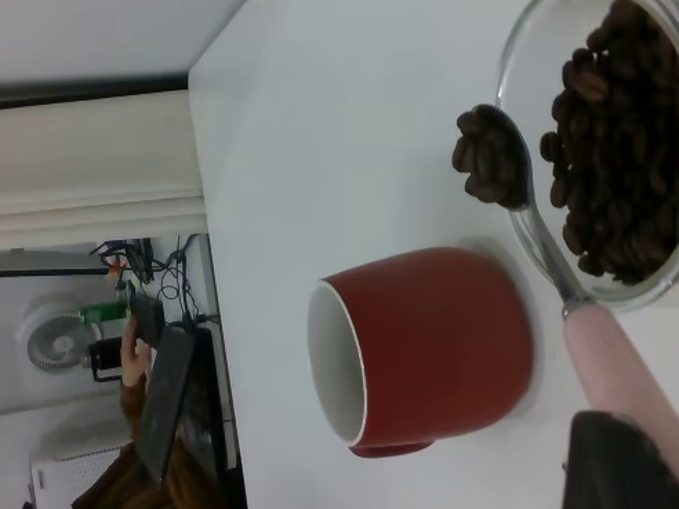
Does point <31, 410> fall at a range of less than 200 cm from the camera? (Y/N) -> N.
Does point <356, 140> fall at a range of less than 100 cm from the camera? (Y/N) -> Y.
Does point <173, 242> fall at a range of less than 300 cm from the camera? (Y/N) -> Y.
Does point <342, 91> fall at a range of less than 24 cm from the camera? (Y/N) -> N.
